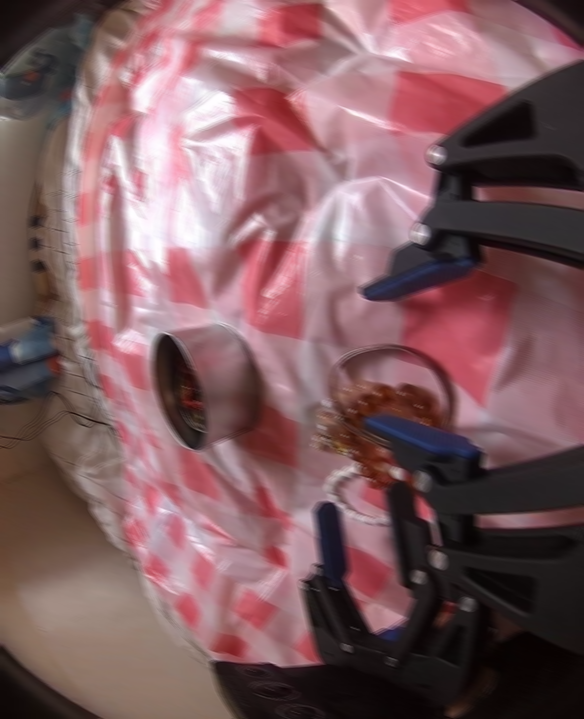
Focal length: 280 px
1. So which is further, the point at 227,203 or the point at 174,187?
the point at 174,187
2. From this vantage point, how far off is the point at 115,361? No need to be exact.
37 centimetres
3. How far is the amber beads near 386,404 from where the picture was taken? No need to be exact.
14 centimetres
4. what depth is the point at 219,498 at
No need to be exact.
28 centimetres
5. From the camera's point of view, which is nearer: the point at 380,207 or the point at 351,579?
the point at 380,207
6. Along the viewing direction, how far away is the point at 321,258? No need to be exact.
14 centimetres
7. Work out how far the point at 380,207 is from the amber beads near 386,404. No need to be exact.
10 centimetres
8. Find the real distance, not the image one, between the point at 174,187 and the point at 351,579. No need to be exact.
39 centimetres
